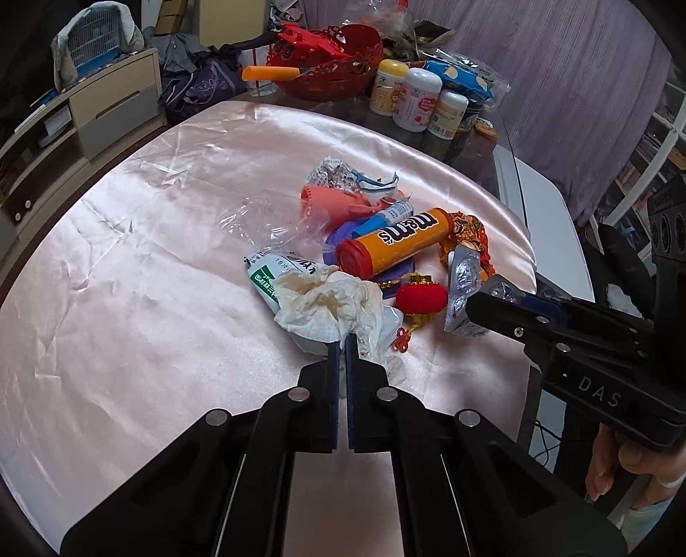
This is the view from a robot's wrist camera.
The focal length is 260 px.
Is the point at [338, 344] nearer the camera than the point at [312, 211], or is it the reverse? The point at [338, 344]
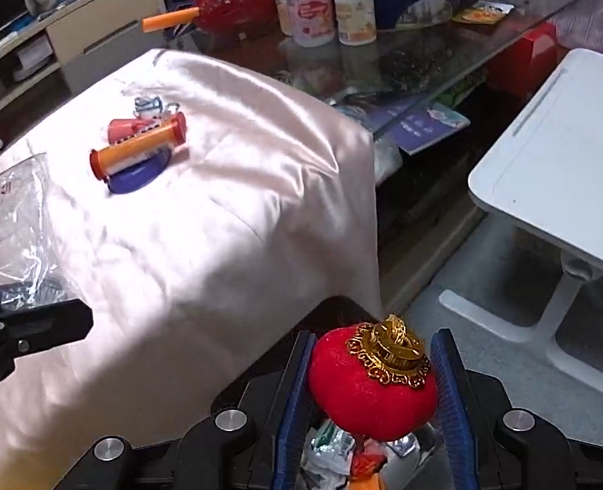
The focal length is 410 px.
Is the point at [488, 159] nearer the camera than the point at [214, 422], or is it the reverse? The point at [214, 422]
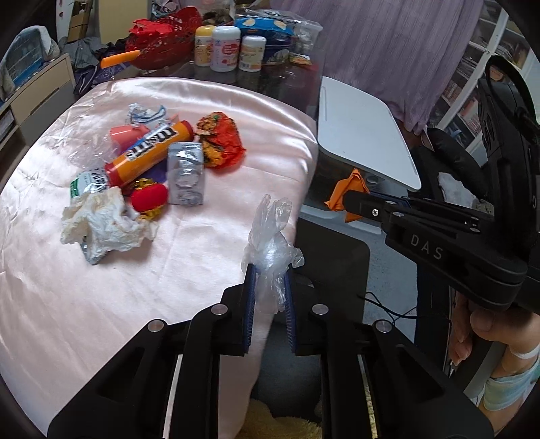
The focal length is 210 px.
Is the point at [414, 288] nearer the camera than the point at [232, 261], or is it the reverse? The point at [232, 261]
